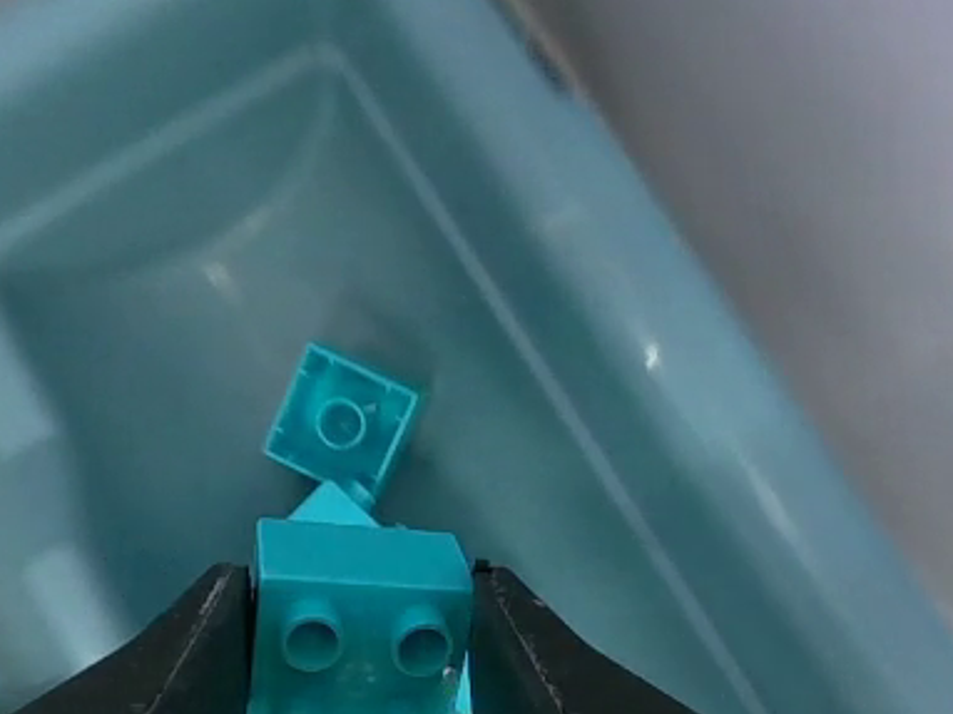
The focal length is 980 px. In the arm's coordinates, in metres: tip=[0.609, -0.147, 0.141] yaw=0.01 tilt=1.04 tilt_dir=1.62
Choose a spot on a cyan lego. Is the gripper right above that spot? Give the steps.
Cyan lego: pixel (362, 605)
Spot straight below the gripper: (357, 588)
Offset right in the picture: about 0.002 m
Offset up in the picture: about -0.003 m
Picture right, in the arm's axes = (cos(yaw), sin(yaw)) = (cos(0.01), sin(0.01)) = (1.000, 0.010)
Picture up, in the arm's axes = (-sin(yaw), cos(yaw)) = (-0.010, 1.000)
Move = offset right * picture right + offset up * picture up = 0.002 * (1.000, 0.010) + (-0.003) * (-0.010, 1.000) = (0.002, -0.003) m
Goal = tip + move = (0.609, -0.147) + (0.002, -0.003) = (0.611, -0.150) m
Distance to move = sqrt(0.002^2 + (-0.003)^2) = 0.004 m
Lined up (within 0.02 m)? 0.004 < 0.02, so yes
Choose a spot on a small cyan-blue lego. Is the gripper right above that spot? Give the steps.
Small cyan-blue lego: pixel (347, 416)
Spot straight below the gripper: (357, 588)
Offset right in the picture: about -0.011 m
Offset up in the picture: about 0.046 m
Picture right, in the arm's axes = (cos(yaw), sin(yaw)) = (cos(0.01), sin(0.01)) = (1.000, 0.010)
Picture up, in the arm's axes = (-sin(yaw), cos(yaw)) = (-0.010, 1.000)
Move = offset right * picture right + offset up * picture up = -0.011 * (1.000, 0.010) + 0.046 * (-0.010, 1.000) = (-0.011, 0.046) m
Goal = tip + move = (0.609, -0.147) + (-0.011, 0.046) = (0.598, -0.101) m
Distance to move = sqrt((-0.011)^2 + 0.046^2) = 0.047 m
Lined up (within 0.02 m)? 0.047 >= 0.02, so no
